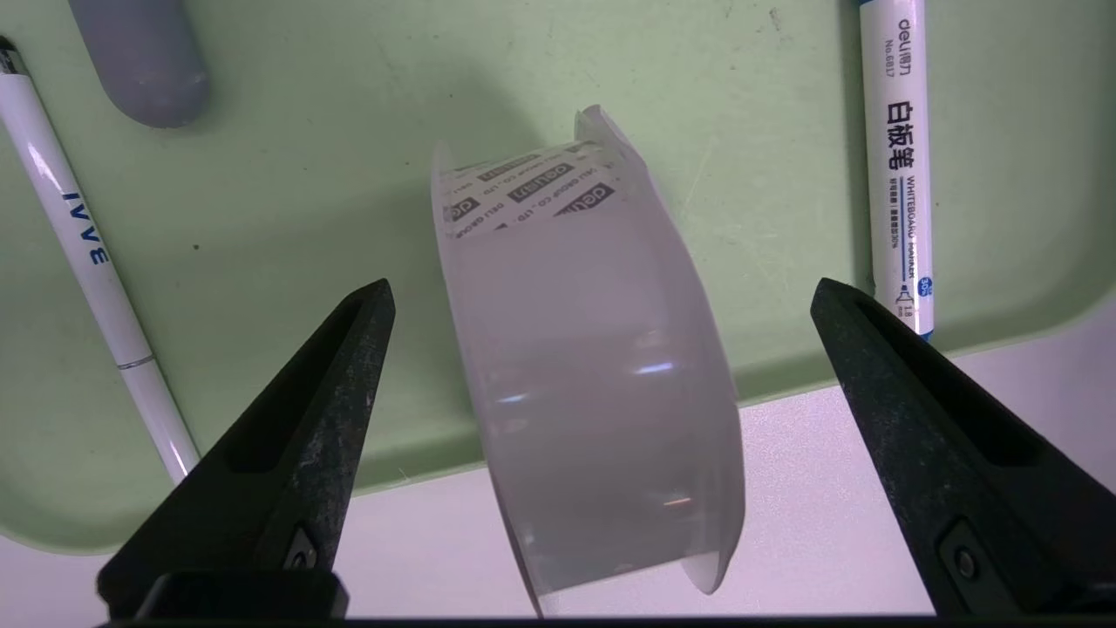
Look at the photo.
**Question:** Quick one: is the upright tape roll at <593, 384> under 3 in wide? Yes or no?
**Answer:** yes

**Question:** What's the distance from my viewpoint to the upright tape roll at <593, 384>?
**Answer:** around 8 cm

